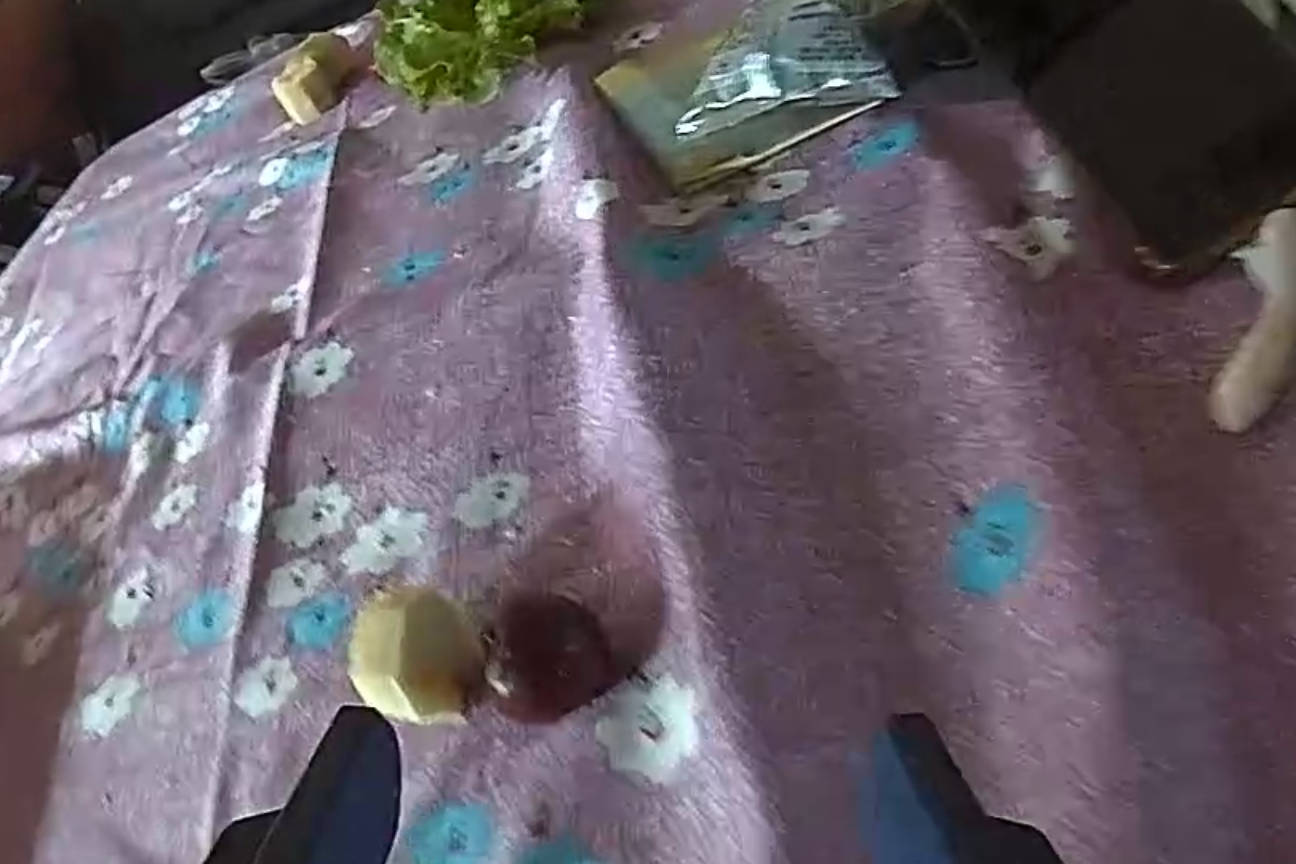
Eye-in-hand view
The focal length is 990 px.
Which way must the dark fruit near column 548, row 652 move to reach the dark phone near column 1197, row 124, left or right?
A) right
B) left
=> A)
Does the dark fruit near column 548, row 652 need to move down or up in the image so that it reaches the dark phone near column 1197, row 124?
A) up
B) down
=> A)
Hey, can you tell me if the dark fruit near column 548, row 652 is narrower than 1.7 cm?
A) No
B) Yes
=> A)
